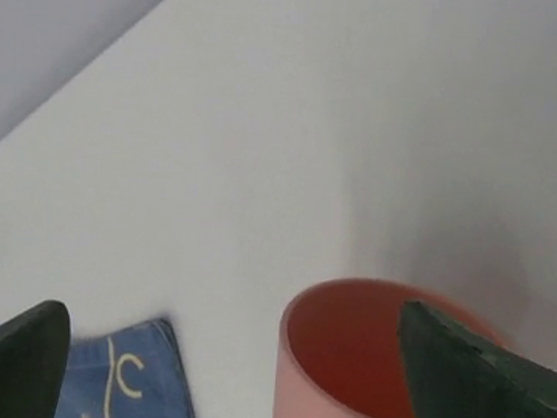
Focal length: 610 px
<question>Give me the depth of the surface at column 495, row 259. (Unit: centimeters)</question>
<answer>Roughly 23.2 centimeters from the viewpoint.</answer>
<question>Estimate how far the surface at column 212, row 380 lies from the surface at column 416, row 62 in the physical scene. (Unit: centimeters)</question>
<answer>Estimated: 22.0 centimeters.</answer>
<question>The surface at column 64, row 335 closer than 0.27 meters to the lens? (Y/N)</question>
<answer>Y</answer>
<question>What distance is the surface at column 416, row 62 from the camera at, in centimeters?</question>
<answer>Looks like 24.8 centimeters.</answer>
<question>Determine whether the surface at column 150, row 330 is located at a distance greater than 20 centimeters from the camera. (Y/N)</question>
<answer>Y</answer>
